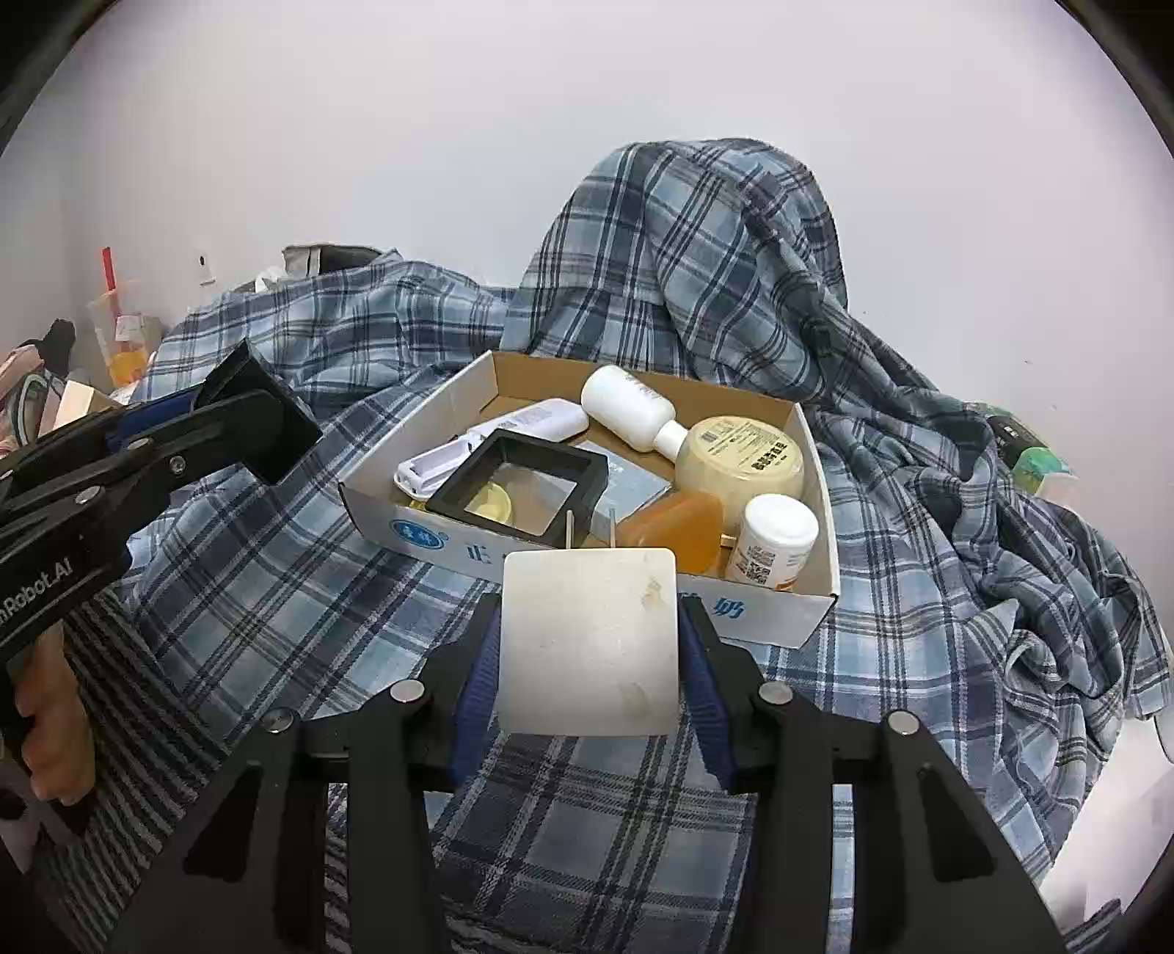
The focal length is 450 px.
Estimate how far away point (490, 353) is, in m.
0.338
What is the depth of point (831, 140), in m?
0.296
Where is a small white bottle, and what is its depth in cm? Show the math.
Pixel: (621, 402)
Edges: (619, 436), (652, 389)
Size in pixels = √((652 − 619)² + (436 − 389)²) = 57 px
Actual size ≈ 3.8 cm
Distance from the camera = focal length × actual size ÷ size in pixels = 450 × 3.8 ÷ 57 = 30.0 cm
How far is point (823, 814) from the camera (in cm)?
4.6
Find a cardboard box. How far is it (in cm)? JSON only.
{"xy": [499, 382], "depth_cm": 35.5}
